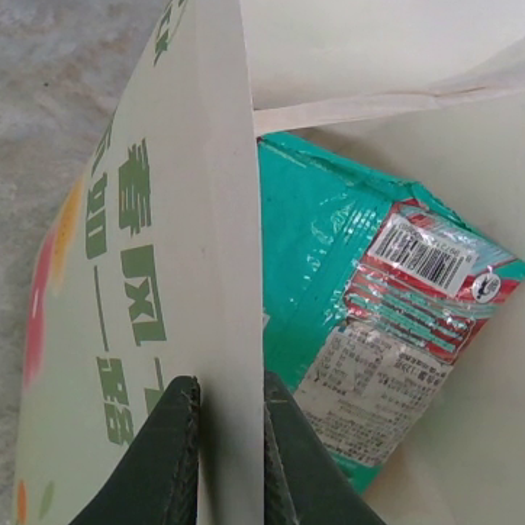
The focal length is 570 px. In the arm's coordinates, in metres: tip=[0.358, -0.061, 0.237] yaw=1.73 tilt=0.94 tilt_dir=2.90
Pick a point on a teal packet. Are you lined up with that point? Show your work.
Teal packet: pixel (383, 284)
Where the gripper would land, going straight down: (133, 409)
Offset right in the picture ≈ 0.102 m
Offset up in the picture ≈ 0.044 m
Picture right, in the arm's axes = (cos(yaw), sin(yaw)) = (cos(1.73), sin(1.73)) = (-0.159, 0.987)
Picture up, in the arm's axes = (-sin(yaw), cos(yaw)) = (-0.987, -0.159)
Move = offset right × picture right + offset up × picture up = 0.102 × (-0.159, 0.987) + 0.044 × (-0.987, -0.159) = (-0.060, 0.094) m
Target = tip + move = (0.358, -0.061) + (-0.060, 0.094) = (0.298, 0.033) m
Length of the move = √((-0.060)² + 0.094²) = 0.112 m
Lined up (within 0.02 m)? 0.112 ≥ 0.02, so no
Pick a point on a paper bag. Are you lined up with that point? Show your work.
Paper bag: pixel (483, 52)
Where the gripper would land, going straight down: (133, 409)
Offset right in the picture ≈ 0.113 m
Offset up in the picture ≈ 0.119 m
Picture right, in the arm's axes = (cos(yaw), sin(yaw)) = (cos(1.73), sin(1.73)) = (-0.159, 0.987)
Picture up, in the arm's axes = (-sin(yaw), cos(yaw)) = (-0.987, -0.159)
Move = offset right × picture right + offset up × picture up = 0.113 × (-0.159, 0.987) + 0.119 × (-0.987, -0.159) = (-0.135, 0.093) m
Target = tip + move = (0.358, -0.061) + (-0.135, 0.093) = (0.223, 0.032) m
Length of the move = √((-0.135)² + 0.093²) = 0.164 m
Lined up (within 0.02 m)? 0.164 ≥ 0.02, so no
